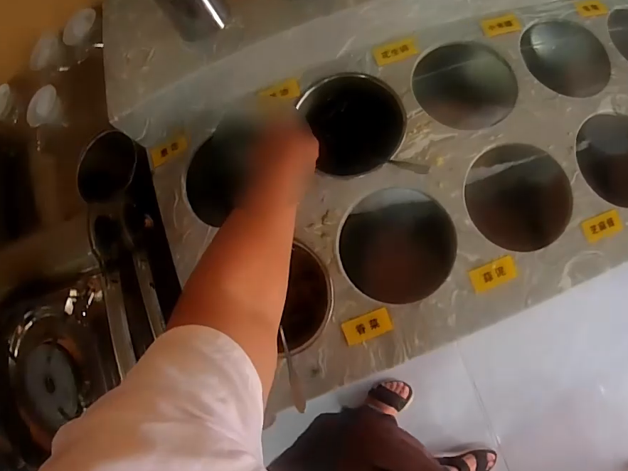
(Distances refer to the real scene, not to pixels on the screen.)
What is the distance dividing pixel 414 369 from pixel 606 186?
2.359 ft

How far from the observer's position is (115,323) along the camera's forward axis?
18.79 inches

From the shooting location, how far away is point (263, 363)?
0.307m

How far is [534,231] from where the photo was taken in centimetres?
66.6

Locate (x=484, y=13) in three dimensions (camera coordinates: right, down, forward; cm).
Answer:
(23.1, -33.7, 55.7)

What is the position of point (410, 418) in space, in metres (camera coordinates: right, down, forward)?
(0.257, 0.513, 1.138)

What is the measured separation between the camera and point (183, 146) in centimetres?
60.3

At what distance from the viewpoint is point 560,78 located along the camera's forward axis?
28.86 inches

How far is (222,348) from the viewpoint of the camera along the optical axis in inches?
9.90

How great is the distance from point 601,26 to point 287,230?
579mm

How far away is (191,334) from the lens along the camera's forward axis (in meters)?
0.264

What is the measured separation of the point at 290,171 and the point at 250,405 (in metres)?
0.262

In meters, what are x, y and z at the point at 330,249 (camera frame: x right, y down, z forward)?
(0.020, 0.017, 0.547)

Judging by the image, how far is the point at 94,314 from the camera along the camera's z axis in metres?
0.471

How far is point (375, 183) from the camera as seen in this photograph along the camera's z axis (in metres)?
0.558
